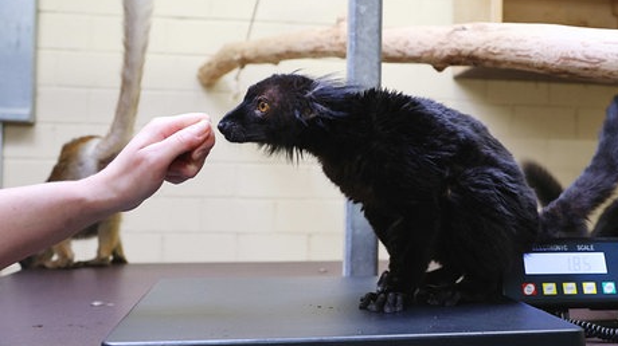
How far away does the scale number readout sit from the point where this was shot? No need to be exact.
Approx. 1.5 meters
